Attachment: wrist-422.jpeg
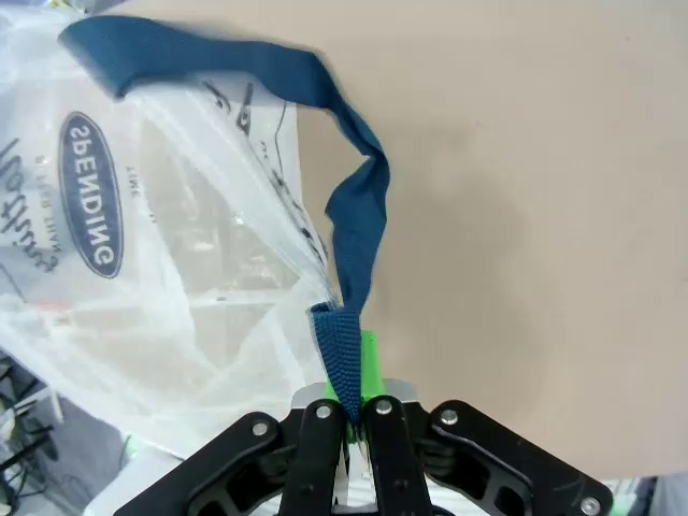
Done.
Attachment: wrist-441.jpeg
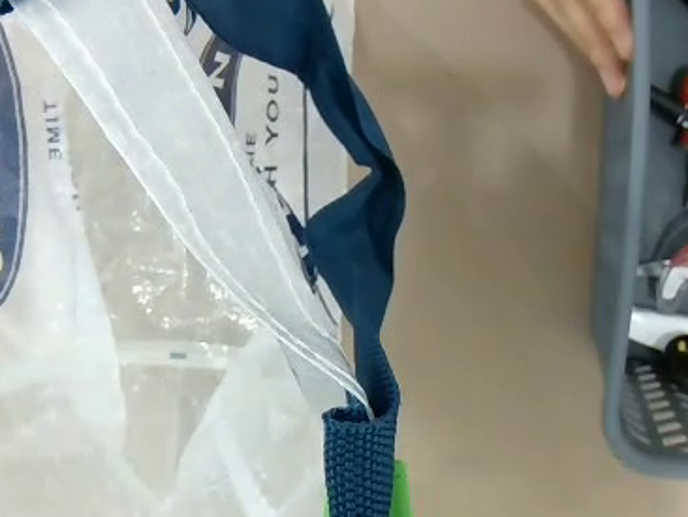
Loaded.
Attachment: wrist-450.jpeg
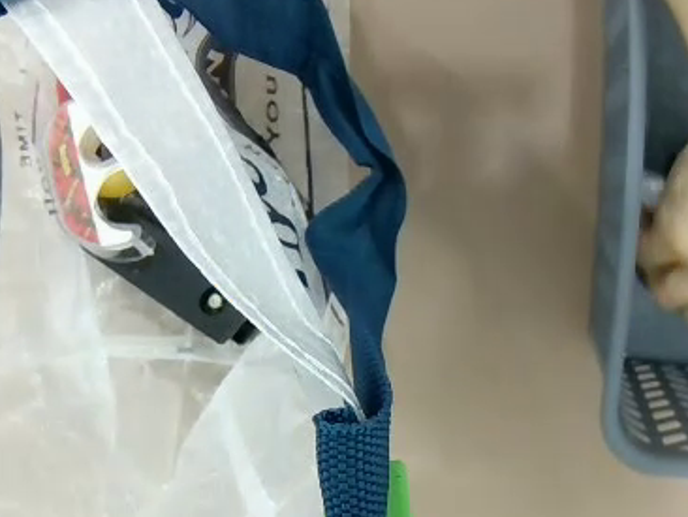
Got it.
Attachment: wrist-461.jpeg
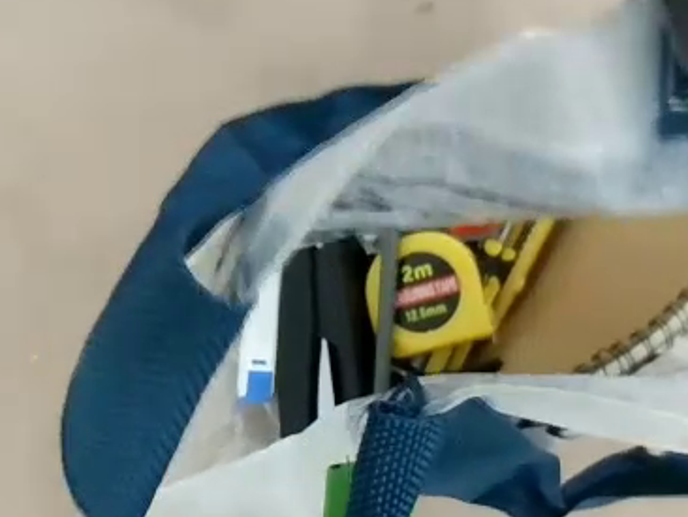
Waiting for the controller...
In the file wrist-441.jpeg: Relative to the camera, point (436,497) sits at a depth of 36.7 centimeters.
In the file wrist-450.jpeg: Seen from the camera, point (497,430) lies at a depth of 35.8 centimeters.
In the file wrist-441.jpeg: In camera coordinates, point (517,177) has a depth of 34.6 centimeters.
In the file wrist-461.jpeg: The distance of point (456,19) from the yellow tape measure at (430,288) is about 17.2 centimeters.
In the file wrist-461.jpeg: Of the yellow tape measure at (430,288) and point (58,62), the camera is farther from point (58,62).
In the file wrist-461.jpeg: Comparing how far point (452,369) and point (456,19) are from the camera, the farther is point (456,19).
